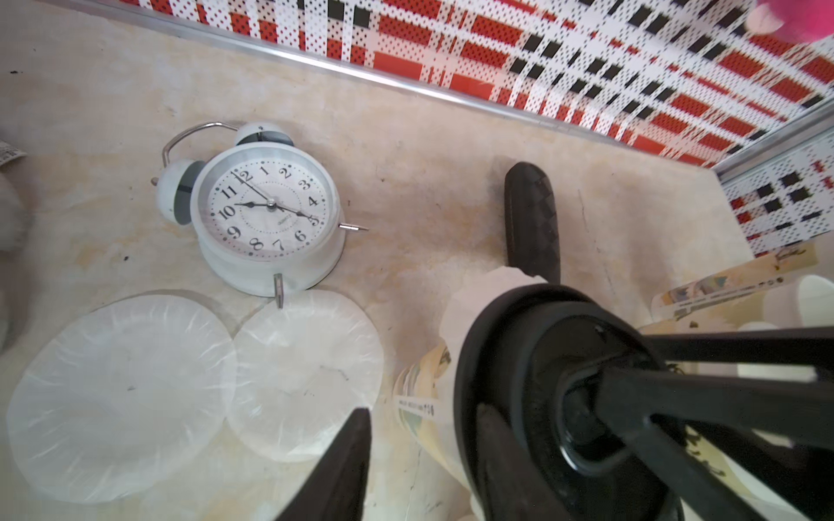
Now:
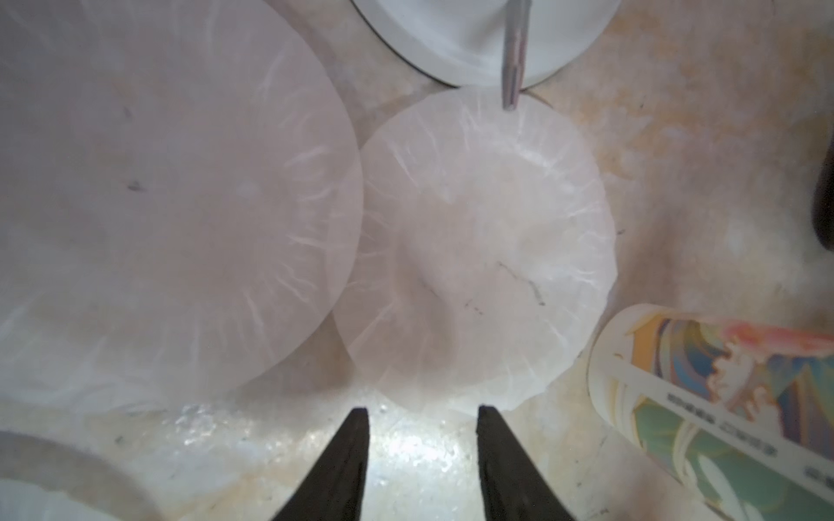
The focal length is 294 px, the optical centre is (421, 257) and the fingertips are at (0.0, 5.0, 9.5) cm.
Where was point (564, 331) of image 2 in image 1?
[361, 390]
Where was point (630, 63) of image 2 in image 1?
[368, 254]
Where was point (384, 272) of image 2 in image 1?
[254, 390]
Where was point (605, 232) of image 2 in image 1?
[370, 333]
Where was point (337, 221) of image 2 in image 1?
[225, 372]
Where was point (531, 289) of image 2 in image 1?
[339, 374]
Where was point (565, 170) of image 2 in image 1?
[340, 312]
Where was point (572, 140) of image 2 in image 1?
[339, 299]
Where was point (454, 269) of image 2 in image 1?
[295, 377]
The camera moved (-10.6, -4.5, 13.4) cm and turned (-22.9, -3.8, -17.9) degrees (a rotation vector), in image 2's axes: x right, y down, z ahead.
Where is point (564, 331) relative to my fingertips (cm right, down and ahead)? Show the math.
Same point in image 1: (361, 390)
Lens distortion: small
Corrected for the turn = (361, 390) rotated by (22.9, 3.8, 17.9) degrees = (368, 246)
Shift in x = 368 - 564 = -196 px
Pixels from centre = 368 - 421 = -53 px
Depth = (focal length * move right - pixels from centre * move ahead) / shift = (294 * (-10.6) - (-53) * 13.4) / (-196) = (-3116.4 - (-710.2)) / (-196) = -2406.2 / (-196) = 12.3 cm
Right of the camera: about 6.0 cm
Down from the camera: about 2.9 cm
Offset = (right, down, depth) - fingertips = (6.0, 2.9, 12.3) - (0.0, 5.0, 9.5) = (6.0, -2.1, 2.8) cm
Between the fingers? no
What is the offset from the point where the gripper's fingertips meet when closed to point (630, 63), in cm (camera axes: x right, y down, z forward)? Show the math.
Same point in image 1: (368, 254)
Lens distortion: small
Corrected for the turn = (368, 254) rotated by (22.9, 3.8, 17.9) degrees = (407, 117)
Shift in x = 407 - 630 = -223 px
Pixels from centre = 407 - 421 = -14 px
Depth = (focal length * move right - pixels from centre * move ahead) / shift = (294 * (-10.6) - (-14) * 13.4) / (-223) = (-3116.4 - (-187.6)) / (-223) = -2928.8 / (-223) = 13.1 cm
Right of the camera: about 9.3 cm
Down from the camera: about -8.1 cm
Offset = (right, down, depth) - fingertips = (9.3, -8.1, 13.1) - (0.0, 5.0, 9.5) = (9.3, -13.1, 3.6) cm
Between the fingers? no
